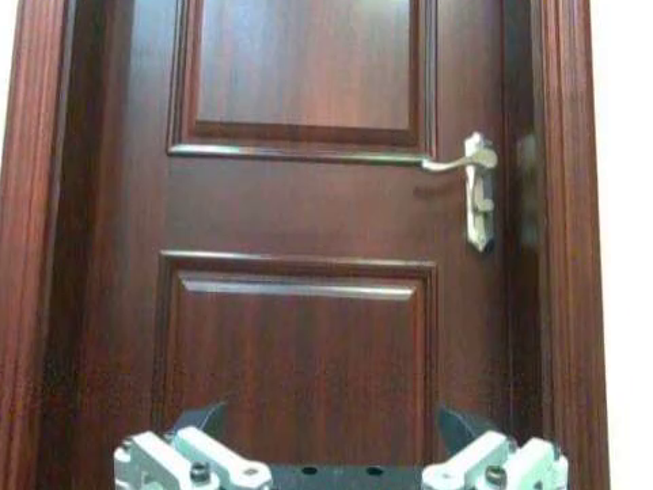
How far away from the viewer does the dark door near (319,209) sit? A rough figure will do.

Approximately 0.72 m.

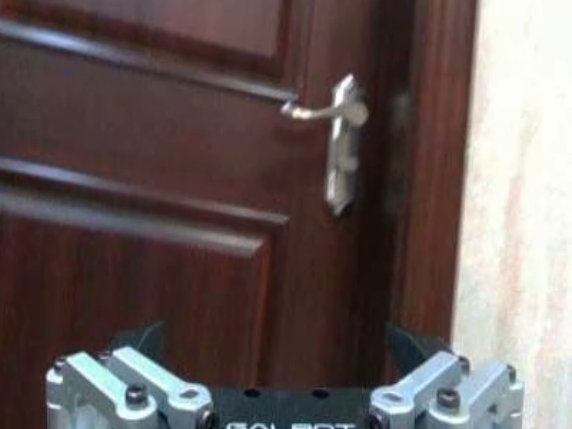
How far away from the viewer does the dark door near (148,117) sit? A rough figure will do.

Approximately 0.62 m.

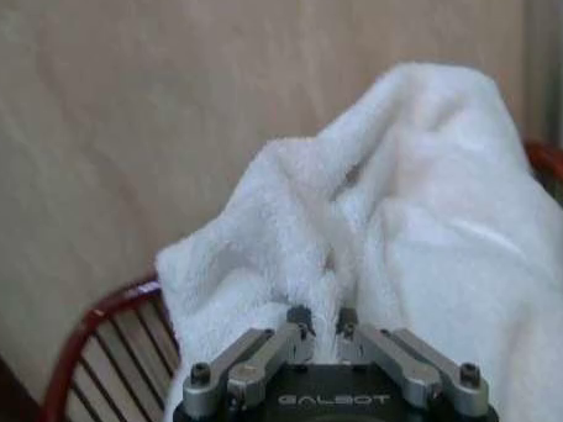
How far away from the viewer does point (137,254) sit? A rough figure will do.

Approximately 0.34 m.

